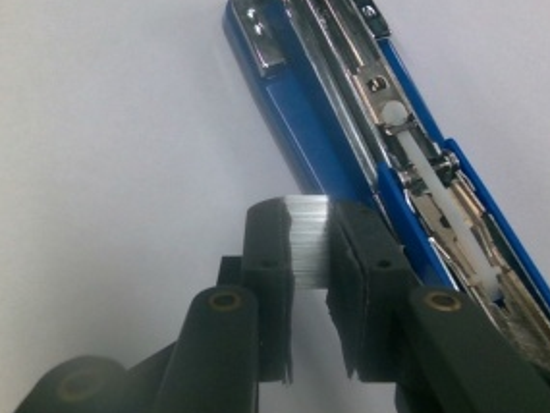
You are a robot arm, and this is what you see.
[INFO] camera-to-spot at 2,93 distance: 16.0 cm
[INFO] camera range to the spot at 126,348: 12.8 cm
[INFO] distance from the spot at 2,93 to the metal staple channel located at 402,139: 14.9 cm
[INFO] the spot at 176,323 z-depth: 13.1 cm
